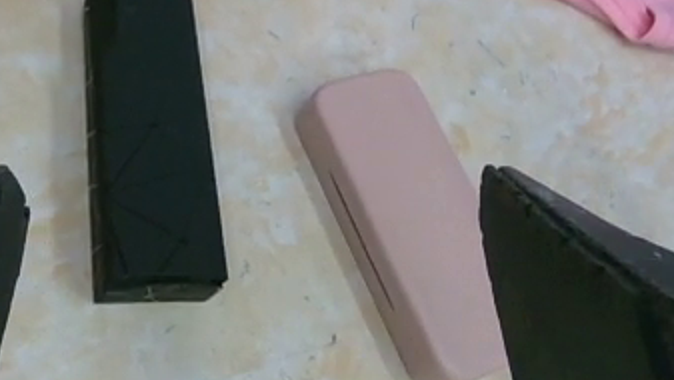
* **sideways move to the closed black case located at [149, 131]:** 4.7 cm to the left
* **remaining stroke from the fingertips to the closed black case located at [149, 131]:** 13.1 cm
* **fingertips to the closed pink case located at [407, 223] along approach axis:** 11.7 cm
